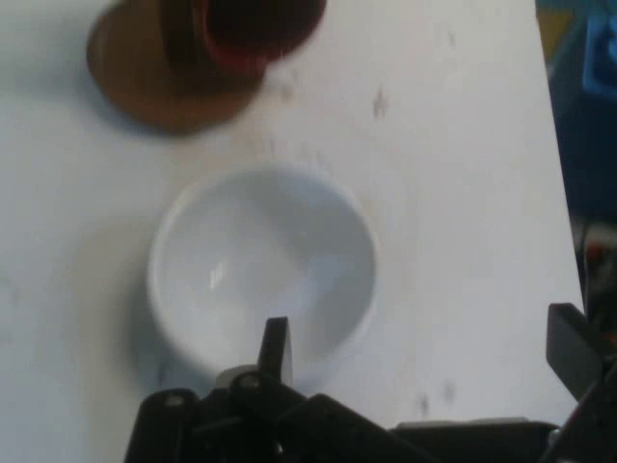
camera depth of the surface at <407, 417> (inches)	15.3
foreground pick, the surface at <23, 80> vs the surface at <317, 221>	surface at <317, 221>
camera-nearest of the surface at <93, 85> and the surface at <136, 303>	surface at <136, 303>
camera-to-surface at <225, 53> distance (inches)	17.2
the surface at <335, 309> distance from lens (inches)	15.7
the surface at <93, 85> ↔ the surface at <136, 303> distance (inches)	7.6
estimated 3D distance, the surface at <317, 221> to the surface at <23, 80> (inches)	10.7
